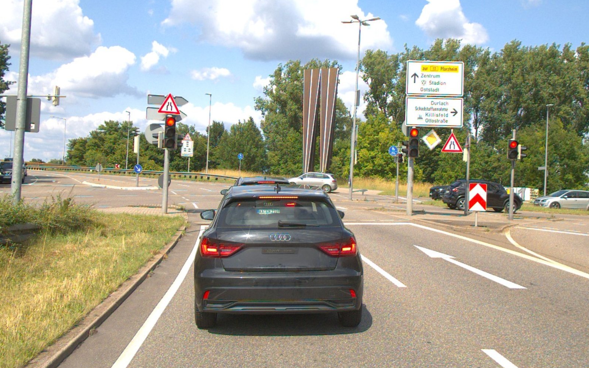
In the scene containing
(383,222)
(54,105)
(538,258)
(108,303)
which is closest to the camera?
(108,303)

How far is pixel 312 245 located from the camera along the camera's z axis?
225 inches

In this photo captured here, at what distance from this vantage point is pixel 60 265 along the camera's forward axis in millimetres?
8568

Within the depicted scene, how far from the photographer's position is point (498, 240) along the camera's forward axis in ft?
47.7

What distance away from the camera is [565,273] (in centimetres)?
995

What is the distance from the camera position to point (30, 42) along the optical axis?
10.8 metres

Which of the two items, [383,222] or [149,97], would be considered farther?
[149,97]

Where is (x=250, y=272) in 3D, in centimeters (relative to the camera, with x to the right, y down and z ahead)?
(-42, 80, 570)

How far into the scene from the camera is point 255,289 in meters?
5.62

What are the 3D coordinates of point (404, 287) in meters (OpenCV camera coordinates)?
(1.51, 1.35, 8.25)

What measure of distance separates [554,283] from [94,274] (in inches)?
261

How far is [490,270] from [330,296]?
5.32 meters

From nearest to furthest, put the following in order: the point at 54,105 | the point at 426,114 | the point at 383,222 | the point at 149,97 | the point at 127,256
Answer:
1. the point at 127,256
2. the point at 383,222
3. the point at 149,97
4. the point at 426,114
5. the point at 54,105

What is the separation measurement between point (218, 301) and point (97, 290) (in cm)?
219

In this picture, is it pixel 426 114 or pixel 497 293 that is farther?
pixel 426 114

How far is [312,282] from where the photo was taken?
5.76 metres

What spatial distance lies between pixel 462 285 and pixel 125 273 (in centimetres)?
479

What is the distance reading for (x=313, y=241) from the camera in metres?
5.65

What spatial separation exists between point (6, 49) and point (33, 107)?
161ft

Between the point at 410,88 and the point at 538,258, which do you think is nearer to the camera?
the point at 538,258

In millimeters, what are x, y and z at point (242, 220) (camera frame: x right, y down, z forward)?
(-512, 341, 5871)

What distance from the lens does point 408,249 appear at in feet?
41.0

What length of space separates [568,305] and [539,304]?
1.07 feet
